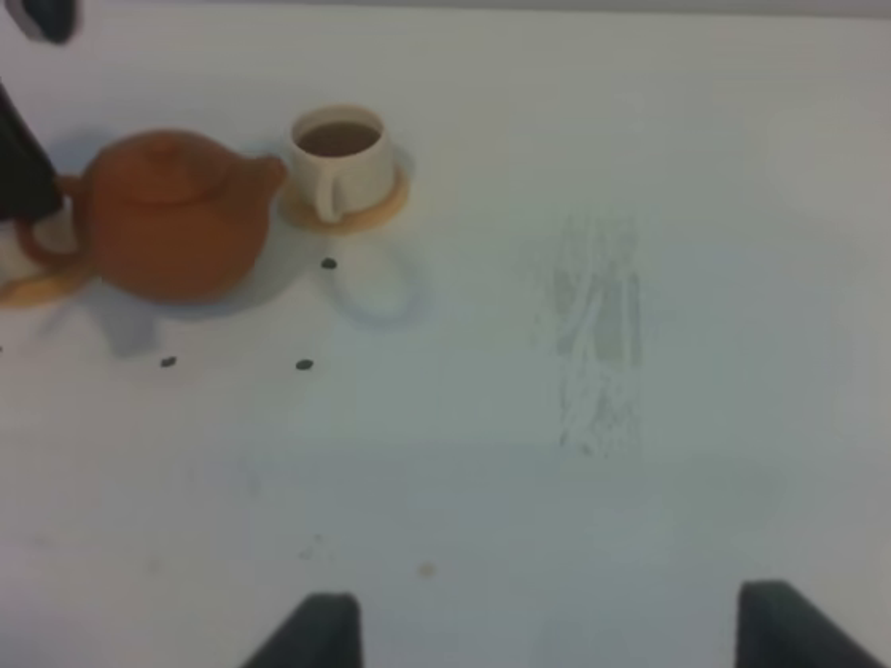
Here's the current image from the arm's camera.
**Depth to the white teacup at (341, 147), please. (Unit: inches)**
The estimated depth of the white teacup at (341, 147) from the camera is 21.4 in.

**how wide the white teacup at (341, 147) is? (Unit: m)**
The real width of the white teacup at (341, 147) is roughly 0.054 m.

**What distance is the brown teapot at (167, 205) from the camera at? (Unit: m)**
In this image, the depth of the brown teapot at (167, 205) is roughly 0.436 m.

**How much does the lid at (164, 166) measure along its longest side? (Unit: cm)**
A ruler laid along the lid at (164, 166) would read about 6.1 cm.

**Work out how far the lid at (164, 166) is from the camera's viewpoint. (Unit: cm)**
The depth of the lid at (164, 166) is 44.1 cm.

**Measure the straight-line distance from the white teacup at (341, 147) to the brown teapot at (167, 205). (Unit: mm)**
The brown teapot at (167, 205) lies at a distance from the white teacup at (341, 147) of about 133 mm.

